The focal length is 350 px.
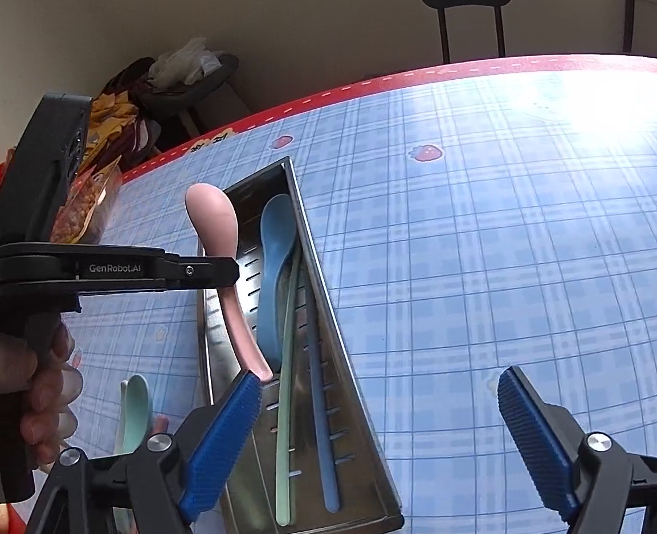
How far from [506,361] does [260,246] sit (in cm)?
22.0

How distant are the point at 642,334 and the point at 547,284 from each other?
0.074 meters

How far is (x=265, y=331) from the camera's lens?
23.7 cm

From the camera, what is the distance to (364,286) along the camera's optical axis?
245 millimetres

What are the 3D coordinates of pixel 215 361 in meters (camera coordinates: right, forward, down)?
(-0.076, 0.218, 0.061)

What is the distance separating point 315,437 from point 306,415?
0.053 ft

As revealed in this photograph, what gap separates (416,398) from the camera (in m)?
0.189

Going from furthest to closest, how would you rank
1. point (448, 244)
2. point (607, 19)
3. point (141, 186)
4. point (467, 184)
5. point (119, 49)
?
point (119, 49) → point (607, 19) → point (141, 186) → point (467, 184) → point (448, 244)

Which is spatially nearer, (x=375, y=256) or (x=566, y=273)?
(x=566, y=273)

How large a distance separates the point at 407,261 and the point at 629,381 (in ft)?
0.558

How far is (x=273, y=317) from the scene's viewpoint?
24.0 centimetres

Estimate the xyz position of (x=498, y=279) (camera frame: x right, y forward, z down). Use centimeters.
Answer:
(10.9, 20.8, 0.8)

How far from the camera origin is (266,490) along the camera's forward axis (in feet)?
0.619

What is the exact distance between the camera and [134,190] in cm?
52.0

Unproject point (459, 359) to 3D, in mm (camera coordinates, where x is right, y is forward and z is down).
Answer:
(76, 191, 55)

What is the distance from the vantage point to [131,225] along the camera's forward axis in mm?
451

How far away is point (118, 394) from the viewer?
0.287m

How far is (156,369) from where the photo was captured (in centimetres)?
28.3

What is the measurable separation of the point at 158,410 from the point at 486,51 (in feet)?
4.033

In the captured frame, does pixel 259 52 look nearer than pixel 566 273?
No

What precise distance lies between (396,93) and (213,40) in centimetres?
96.1

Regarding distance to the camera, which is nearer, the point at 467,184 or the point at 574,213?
the point at 574,213

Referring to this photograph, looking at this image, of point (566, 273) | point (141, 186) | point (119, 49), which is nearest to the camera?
point (566, 273)
